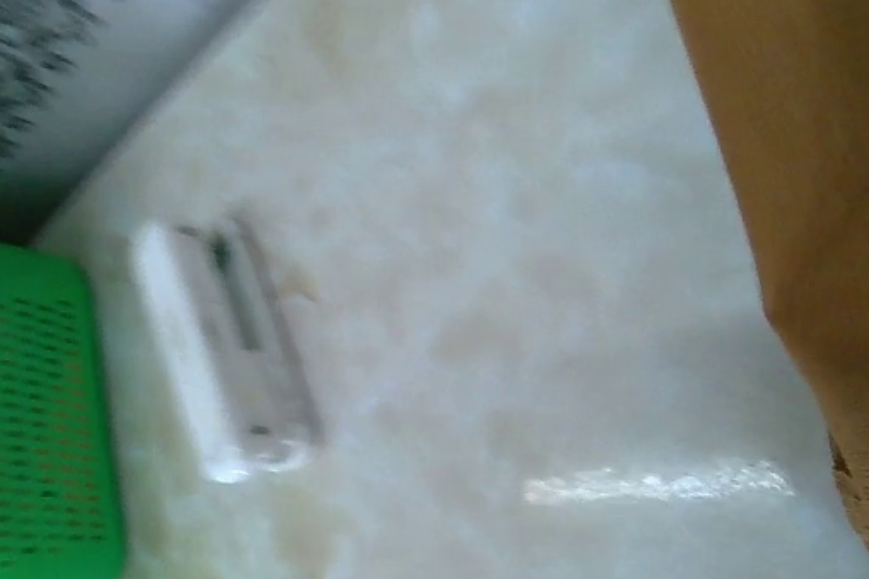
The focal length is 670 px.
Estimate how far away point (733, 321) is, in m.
0.15
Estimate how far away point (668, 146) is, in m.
0.15
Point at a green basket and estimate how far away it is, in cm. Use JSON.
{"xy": [16, 441], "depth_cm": 33.2}
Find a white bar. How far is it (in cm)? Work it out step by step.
Position in the image: (229, 356)
Edges: (187, 228), (269, 469)
Size in pixels = sqrt((269 - 187)**2 + (469 - 228)**2) = 255 px
Physical size ~ 9.6 cm
Depth = focal length * physical size / size in pixels = 670 * 9.6 / 255 = 25.2 cm
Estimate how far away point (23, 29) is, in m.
0.28
